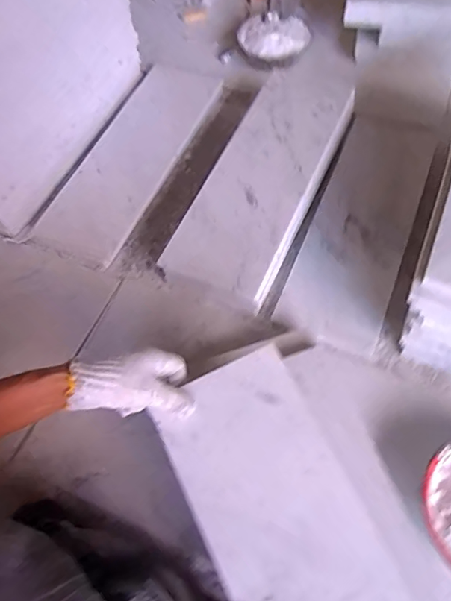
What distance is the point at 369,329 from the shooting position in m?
0.661

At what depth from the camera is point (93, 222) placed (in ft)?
2.503

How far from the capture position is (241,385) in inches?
19.28

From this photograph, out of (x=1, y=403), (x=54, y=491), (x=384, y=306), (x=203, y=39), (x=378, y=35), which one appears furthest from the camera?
(x=203, y=39)

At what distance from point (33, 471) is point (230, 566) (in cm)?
30.0

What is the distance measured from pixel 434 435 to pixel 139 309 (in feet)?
1.453

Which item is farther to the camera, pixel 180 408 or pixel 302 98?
pixel 302 98

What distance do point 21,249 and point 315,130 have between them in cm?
53.7

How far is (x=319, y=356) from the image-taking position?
577 mm

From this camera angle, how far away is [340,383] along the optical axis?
574 mm

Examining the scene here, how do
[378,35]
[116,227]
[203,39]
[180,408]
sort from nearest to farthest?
[180,408]
[116,227]
[378,35]
[203,39]

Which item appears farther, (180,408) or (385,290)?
(385,290)

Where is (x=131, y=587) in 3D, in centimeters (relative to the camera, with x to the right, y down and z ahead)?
(-8.6, 26.3, 41.7)

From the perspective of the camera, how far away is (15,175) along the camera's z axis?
2.439 ft

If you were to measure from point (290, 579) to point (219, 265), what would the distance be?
15.18 inches

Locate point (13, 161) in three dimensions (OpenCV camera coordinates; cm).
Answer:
(-34.4, -22.5, 73.7)

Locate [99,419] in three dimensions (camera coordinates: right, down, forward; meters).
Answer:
(-0.171, 0.162, 0.618)

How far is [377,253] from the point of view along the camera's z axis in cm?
72.1

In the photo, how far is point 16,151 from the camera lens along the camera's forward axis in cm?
74.1

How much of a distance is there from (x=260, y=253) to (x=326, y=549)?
37.4 cm

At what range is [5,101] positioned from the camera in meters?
0.693

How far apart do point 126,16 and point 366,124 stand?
49.0 centimetres

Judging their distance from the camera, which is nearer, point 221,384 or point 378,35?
point 221,384
